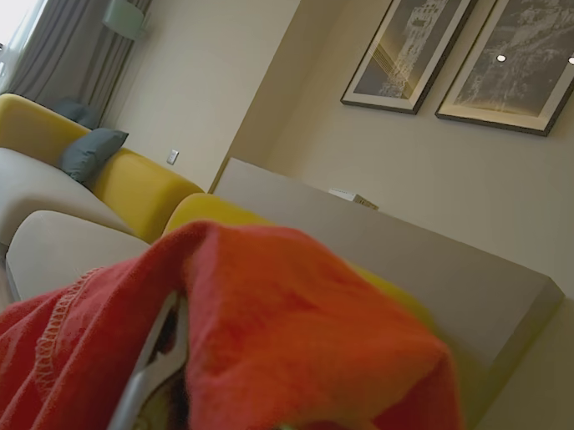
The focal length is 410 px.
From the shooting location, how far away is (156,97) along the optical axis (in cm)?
274.4

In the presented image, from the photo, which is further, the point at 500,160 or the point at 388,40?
the point at 388,40

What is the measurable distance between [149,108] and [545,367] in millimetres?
2499

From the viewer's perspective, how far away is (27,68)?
274.1 cm

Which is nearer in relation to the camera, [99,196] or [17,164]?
[17,164]

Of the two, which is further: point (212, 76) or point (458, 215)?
point (212, 76)

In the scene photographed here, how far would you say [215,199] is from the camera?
5.309 ft

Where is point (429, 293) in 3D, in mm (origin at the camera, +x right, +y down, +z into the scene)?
(384, 218, 1240)

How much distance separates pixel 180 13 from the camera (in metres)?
2.88

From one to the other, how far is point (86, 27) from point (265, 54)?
1.70 meters

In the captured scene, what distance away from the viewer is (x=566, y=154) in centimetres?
150.9

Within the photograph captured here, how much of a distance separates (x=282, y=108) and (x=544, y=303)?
4.922 ft

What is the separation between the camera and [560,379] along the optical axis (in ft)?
4.20

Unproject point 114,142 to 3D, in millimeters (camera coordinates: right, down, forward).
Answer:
(-975, -423, 2236)

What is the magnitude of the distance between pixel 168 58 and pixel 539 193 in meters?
2.30

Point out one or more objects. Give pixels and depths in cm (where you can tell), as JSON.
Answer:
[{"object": "clothing", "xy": [309, 336]}, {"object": "yellow sofa", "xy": [133, 188], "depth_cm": 191.3}]

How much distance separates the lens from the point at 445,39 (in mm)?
1907

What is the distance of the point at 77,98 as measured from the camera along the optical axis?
3.04 meters
